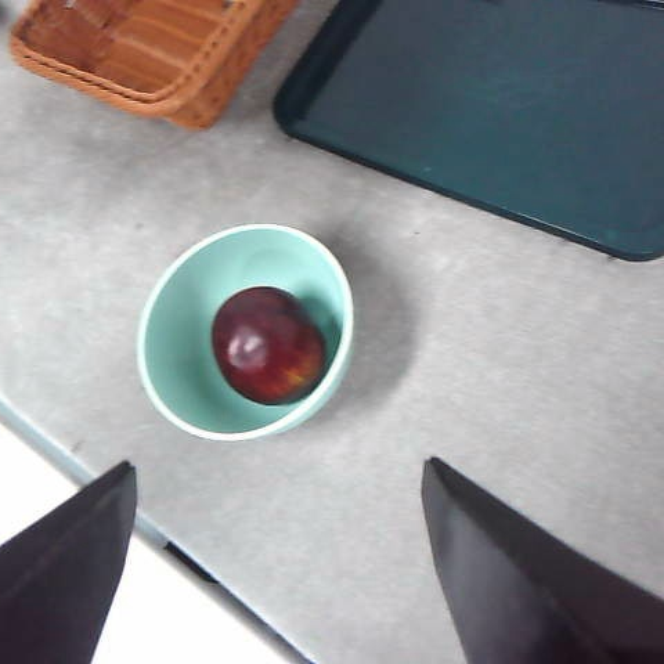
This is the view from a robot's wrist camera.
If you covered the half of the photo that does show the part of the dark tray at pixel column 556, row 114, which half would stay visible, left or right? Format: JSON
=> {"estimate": "left"}
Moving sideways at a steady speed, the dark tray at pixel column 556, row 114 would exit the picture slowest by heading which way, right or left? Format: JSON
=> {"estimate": "left"}
